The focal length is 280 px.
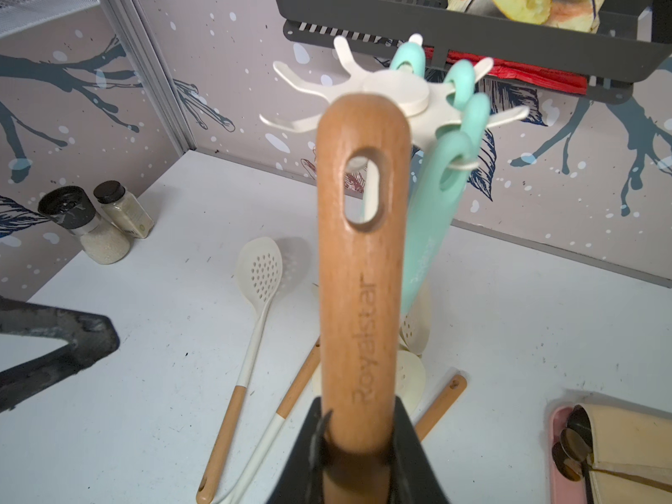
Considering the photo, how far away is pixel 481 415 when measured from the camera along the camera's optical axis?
1.320ft

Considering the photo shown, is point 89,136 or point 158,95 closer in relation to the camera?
point 89,136

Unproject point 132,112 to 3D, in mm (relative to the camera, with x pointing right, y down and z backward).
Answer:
(-444, -285, -646)

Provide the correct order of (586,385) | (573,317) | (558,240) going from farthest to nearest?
(558,240) → (573,317) → (586,385)

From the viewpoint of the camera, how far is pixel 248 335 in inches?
18.75

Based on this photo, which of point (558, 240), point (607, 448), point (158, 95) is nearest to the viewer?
point (607, 448)

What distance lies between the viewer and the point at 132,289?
1.731 ft

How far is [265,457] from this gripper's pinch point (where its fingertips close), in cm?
36.8

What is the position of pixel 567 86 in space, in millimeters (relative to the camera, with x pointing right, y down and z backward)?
(242, -161, -279)

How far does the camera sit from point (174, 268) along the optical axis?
55.2cm

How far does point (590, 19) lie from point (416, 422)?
18.32 inches

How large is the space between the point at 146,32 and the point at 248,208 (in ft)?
1.25

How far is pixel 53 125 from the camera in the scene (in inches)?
20.99

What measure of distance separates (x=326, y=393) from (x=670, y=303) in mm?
756

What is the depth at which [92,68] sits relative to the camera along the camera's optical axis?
559 millimetres

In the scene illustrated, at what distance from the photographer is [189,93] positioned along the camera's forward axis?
0.68 metres

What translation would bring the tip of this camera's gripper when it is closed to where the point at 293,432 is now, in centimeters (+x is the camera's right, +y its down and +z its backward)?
(-6.4, 18.3, -30.3)

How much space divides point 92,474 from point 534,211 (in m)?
0.82

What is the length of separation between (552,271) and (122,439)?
75.3cm

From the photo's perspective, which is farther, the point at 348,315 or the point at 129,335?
the point at 129,335

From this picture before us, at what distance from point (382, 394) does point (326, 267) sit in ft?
0.11

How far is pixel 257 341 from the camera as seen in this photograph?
466 mm

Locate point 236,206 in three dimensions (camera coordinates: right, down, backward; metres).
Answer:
(-0.218, -0.095, -0.639)

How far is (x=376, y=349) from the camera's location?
0.07 meters

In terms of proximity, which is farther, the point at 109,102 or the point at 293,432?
the point at 109,102

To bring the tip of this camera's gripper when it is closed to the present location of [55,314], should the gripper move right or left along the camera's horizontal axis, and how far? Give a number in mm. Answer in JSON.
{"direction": "left", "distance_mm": 111}

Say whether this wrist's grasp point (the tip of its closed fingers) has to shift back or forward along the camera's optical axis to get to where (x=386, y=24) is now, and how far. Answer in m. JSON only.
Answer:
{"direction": "forward", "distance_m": 0.196}
